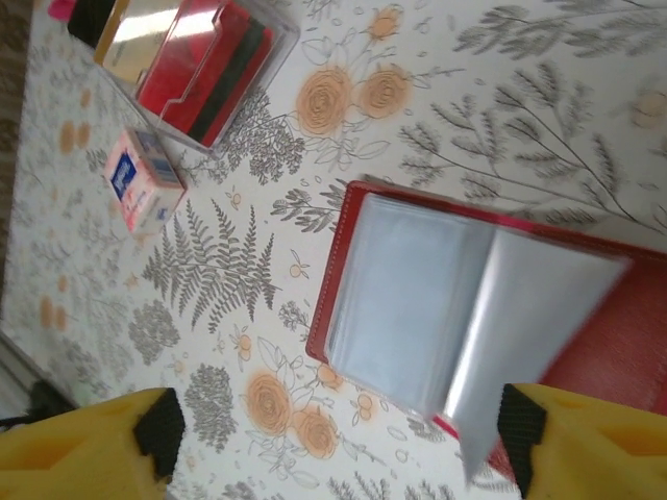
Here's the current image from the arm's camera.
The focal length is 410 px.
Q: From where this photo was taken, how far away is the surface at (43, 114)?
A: Somewhere near 49.2 centimetres.
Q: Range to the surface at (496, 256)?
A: The surface at (496, 256) sits about 17.7 centimetres away.
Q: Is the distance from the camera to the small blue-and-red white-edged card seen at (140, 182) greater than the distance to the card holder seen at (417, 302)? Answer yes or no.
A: yes
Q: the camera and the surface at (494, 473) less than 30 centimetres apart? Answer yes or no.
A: yes
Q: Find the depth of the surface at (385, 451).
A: Approximately 21.5 centimetres.
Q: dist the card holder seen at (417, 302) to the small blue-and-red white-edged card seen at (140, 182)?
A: 23.2 centimetres or so.
